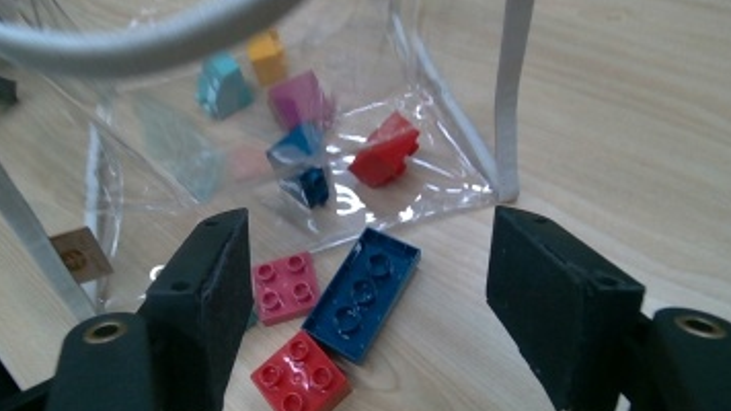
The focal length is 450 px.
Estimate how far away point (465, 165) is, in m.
0.26
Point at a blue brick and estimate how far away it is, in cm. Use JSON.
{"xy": [362, 292], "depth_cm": 22.1}
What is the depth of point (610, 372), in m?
0.07
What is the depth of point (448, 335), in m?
0.21
